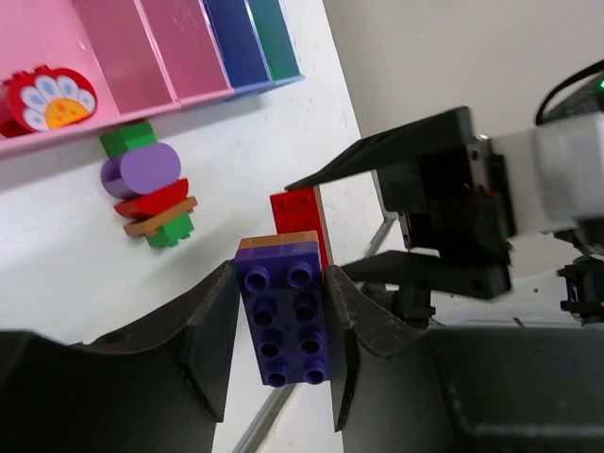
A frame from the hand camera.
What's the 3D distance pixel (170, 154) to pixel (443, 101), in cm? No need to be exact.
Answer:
Looks like 65 centimeters.
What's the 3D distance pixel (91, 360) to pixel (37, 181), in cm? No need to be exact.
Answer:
Looks like 29 centimeters.
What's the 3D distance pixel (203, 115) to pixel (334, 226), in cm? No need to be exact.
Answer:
Looks like 32 centimeters.
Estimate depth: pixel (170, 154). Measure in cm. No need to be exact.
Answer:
About 34 centimeters from the camera.
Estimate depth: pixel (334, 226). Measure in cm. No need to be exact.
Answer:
The depth is 66 centimeters.
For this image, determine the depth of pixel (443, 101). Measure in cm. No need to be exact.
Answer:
About 78 centimeters.
